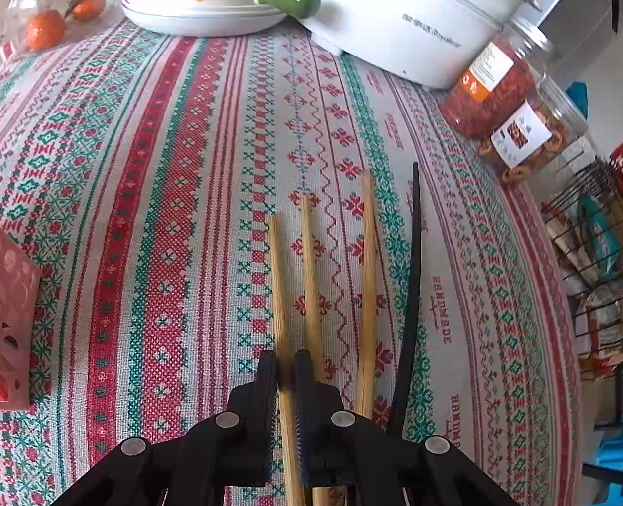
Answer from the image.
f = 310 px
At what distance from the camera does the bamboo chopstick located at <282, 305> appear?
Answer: 13.3 centimeters
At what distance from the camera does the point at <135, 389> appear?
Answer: 9.8 centimeters
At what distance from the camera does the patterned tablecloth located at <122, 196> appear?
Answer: 13.1 centimeters
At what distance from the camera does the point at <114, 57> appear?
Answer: 17.3 centimeters
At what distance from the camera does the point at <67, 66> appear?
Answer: 15.5 centimeters
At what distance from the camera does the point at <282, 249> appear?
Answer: 14.8 centimeters
